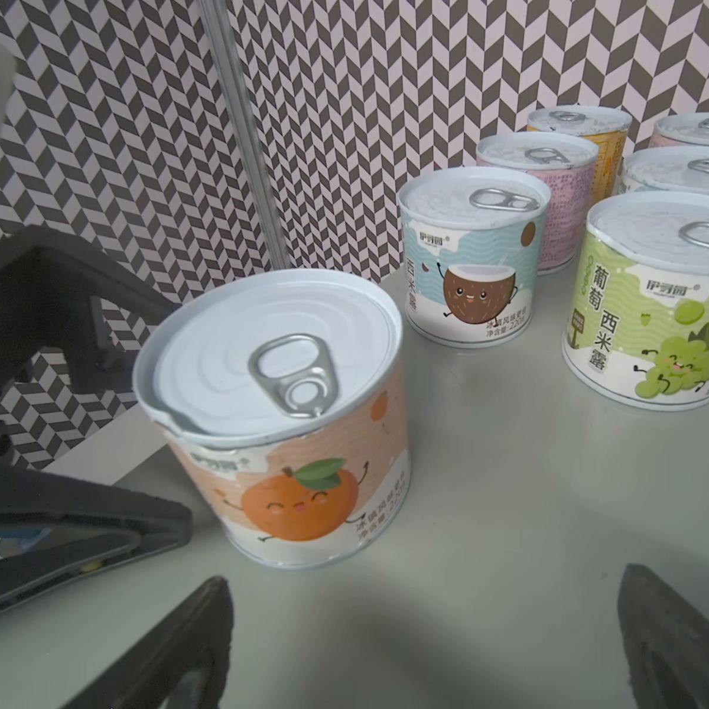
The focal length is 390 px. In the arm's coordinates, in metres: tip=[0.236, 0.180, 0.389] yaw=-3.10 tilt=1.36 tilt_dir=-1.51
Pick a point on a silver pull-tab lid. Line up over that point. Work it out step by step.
Silver pull-tab lid: pixel (314, 382)
Spot straight below the gripper: (400, 644)
Gap right in the picture ≈ -0.020 m
Gap up in the picture ≈ 0.039 m
Picture right, in the arm's axes = (cos(yaw), sin(yaw)) = (cos(-3.10), sin(-3.10)) = (-0.999, -0.042)
Picture up, in the arm's axes = (-sin(yaw), cos(yaw)) = (0.042, -0.999)
Move = gap right × picture right + gap up × picture up = -0.020 × (-0.999, -0.042) + 0.039 × (0.042, -0.999) = (0.022, -0.038) m
New position = tip + move = (0.236, 0.180) + (0.022, -0.038) = (0.258, 0.142) m
Length of the move = √(0.022² + (-0.038)²) = 0.044 m
Already lined up (within 0.02 m)? 0.044 ≥ 0.02, so no
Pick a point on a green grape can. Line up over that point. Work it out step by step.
Green grape can: pixel (685, 259)
Spot straight below the gripper: (400, 644)
Gap right in the picture ≈ 0.103 m
Gap up in the picture ≈ 0.088 m
Picture right, in the arm's axes = (cos(yaw), sin(yaw)) = (cos(-3.10), sin(-3.10)) = (-0.999, -0.042)
Picture up, in the arm's axes = (-sin(yaw), cos(yaw)) = (0.042, -0.999)
Move = gap right × picture right + gap up × picture up = 0.103 × (-0.999, -0.042) + 0.088 × (0.042, -0.999) = (-0.099, -0.092) m
New position = tip + move = (0.236, 0.180) + (-0.099, -0.092) = (0.137, 0.088) m
Length of the move = √((-0.099)² + (-0.092)²) = 0.135 m
Already lined up (within 0.02 m)? 0.135 ≥ 0.02, so no
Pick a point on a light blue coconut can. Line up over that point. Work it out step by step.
Light blue coconut can: pixel (472, 212)
Spot straight below the gripper: (400, 644)
Gap right in the picture ≈ 0.038 m
Gap up in the picture ≈ 0.146 m
Picture right, in the arm's axes = (cos(yaw), sin(yaw)) = (cos(-3.10), sin(-3.10)) = (-0.999, -0.042)
Picture up, in the arm's axes = (-sin(yaw), cos(yaw)) = (0.042, -0.999)
Move = gap right × picture right + gap up × picture up = 0.038 × (-0.999, -0.042) + 0.146 × (0.042, -0.999) = (-0.032, -0.147) m
New position = tip + move = (0.236, 0.180) + (-0.032, -0.147) = (0.204, 0.033) m
Length of the move = √((-0.032)² + (-0.147)²) = 0.150 m
Already lined up (within 0.02 m)? 0.150 ≥ 0.02, so no
